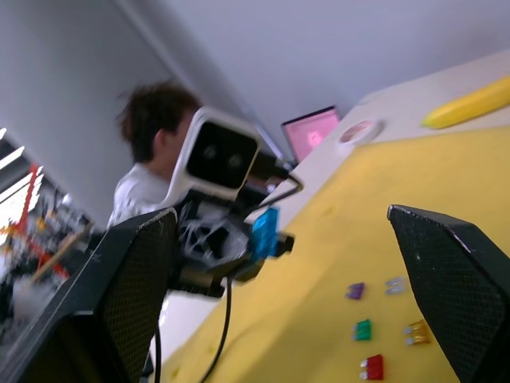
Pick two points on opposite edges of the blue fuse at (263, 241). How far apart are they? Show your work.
Physical span ≈ 2.8 cm
Opposite edges: (263, 259), (265, 212)
Span in pixels = √((265 − 263)² + (259 − 212)²) = 47 px
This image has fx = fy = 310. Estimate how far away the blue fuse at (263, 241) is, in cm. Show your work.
Depth = focal length × physical span / span in pixels = 310 × 2.8 / 47 = 18.5 cm
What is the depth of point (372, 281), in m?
0.31
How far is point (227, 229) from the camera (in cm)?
18.1
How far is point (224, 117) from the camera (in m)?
0.20
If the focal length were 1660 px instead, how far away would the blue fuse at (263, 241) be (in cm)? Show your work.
Depth = focal length × physical span / span in pixels = 1660 × 2.8 / 47 = 98.9 cm
